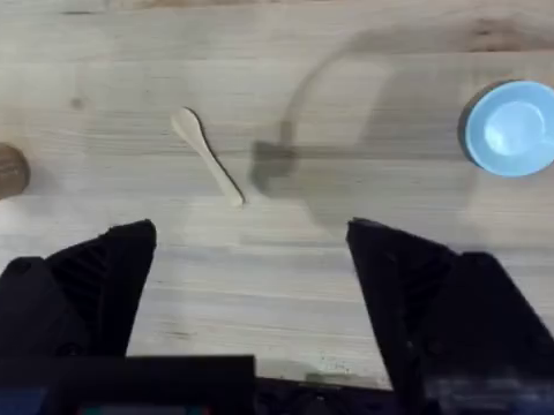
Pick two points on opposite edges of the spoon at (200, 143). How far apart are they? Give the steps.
Real size ≈ 10.6 cm
Edges: (177, 112), (243, 199)
Apparent size = √((243 − 177)² + (199 − 112)²) = 109 px
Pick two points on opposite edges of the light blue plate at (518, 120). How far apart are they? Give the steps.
Real size ≈ 8.0 cm
Edges: (517, 81), (517, 175)
Apparent size = 175 − 81 = 94 px
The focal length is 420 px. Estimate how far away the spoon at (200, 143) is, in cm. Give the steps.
Depth = focal length × real size ÷ apparent size = 420 × 10.6 ÷ 109 = 40.8 cm
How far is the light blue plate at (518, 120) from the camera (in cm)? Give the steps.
Depth = focal length × real size ÷ apparent size = 420 × 8.0 ÷ 94 = 35.7 cm
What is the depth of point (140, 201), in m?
0.439
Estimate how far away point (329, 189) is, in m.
0.403
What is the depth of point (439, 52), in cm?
36.0
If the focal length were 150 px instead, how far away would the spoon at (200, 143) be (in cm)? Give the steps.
Depth = focal length × real size ÷ apparent size = 150 × 10.6 ÷ 109 = 14.6 cm
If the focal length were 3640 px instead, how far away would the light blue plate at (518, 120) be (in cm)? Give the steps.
Depth = focal length × real size ÷ apparent size = 3640 × 8.0 ÷ 94 = 309.8 cm
